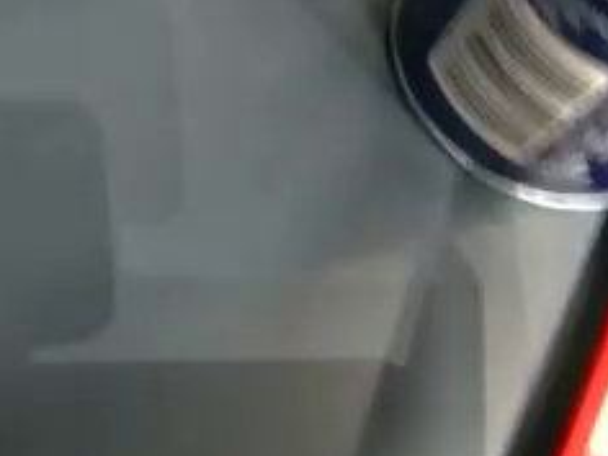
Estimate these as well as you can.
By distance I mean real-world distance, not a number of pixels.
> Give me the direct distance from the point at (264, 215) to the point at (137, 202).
2.4 cm
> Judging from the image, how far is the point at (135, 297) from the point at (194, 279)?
1.1 cm
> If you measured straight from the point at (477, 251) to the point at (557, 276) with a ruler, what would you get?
1.6 cm
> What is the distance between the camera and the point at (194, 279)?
15.3 cm
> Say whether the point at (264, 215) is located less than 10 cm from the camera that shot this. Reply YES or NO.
NO
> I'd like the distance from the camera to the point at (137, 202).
15.6 cm
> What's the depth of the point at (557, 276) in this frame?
16.4 cm
